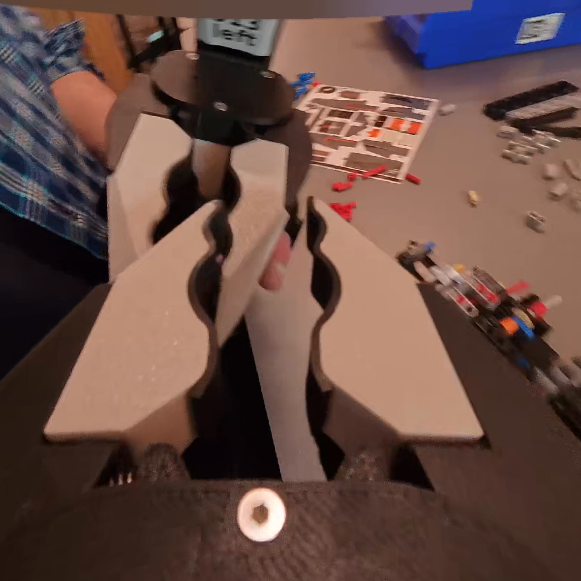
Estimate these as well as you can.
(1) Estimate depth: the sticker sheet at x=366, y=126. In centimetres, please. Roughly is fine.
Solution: approx. 43 cm
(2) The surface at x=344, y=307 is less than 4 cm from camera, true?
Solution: no
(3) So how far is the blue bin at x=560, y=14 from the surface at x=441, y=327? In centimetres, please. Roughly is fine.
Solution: approx. 58 cm
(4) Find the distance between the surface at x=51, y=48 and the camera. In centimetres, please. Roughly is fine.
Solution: approx. 28 cm
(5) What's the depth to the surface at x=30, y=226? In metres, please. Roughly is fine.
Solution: approx. 0.19 m
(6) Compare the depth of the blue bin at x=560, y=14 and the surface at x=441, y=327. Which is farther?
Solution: the blue bin at x=560, y=14
